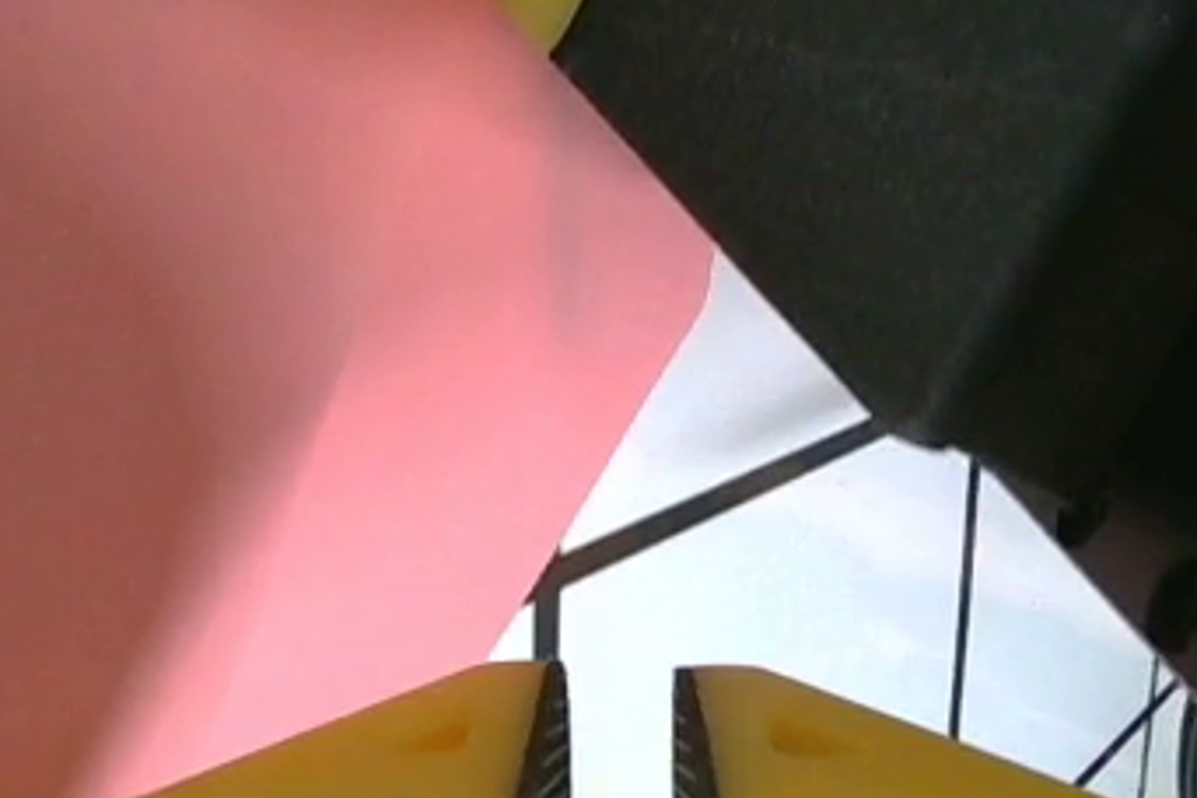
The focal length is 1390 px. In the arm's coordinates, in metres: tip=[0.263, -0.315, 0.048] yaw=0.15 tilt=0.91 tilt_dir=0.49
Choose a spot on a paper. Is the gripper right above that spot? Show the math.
Paper: at (334, 299)
Where the gripper would land: (267, 565)
Error right in the picture ≈ 0.008 m
Error up in the picture ≈ 0.022 m
Picture right, in the arm's axes = (cos(yaw), sin(yaw)) = (cos(0.15), sin(0.15)) = (0.989, 0.149)
Picture up, in the arm's axes = (-sin(yaw), cos(yaw)) = (-0.149, 0.989)
Move = error right × picture right + error up × picture up = 0.008 × (0.989, 0.149) + 0.022 × (-0.149, 0.989) = (0.005, 0.023) m
New position = tip + move = (0.263, -0.315) + (0.005, 0.023) = (0.268, -0.292) m
Length of the move = √(0.005² + 0.023²) = 0.024 m
Lined up (within 0.02 m)? 0.024 ≥ 0.02, so no
